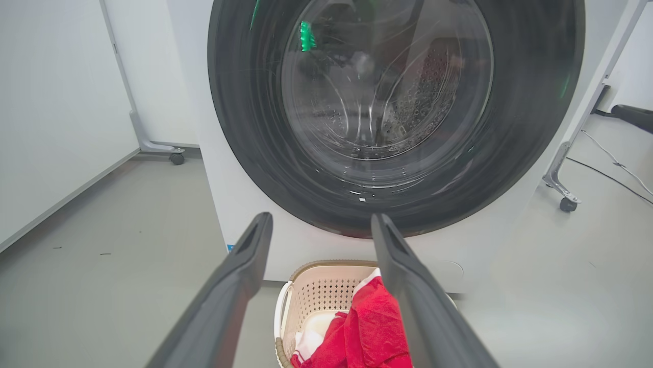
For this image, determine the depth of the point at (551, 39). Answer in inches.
Around 10.5 inches.
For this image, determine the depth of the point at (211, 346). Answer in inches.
Around 2.2 inches.
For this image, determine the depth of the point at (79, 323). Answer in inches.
Around 20.1 inches.
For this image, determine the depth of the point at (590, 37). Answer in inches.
Around 11.7 inches.
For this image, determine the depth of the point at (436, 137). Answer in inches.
Around 15.8 inches.
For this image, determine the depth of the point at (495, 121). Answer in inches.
Around 13.3 inches.
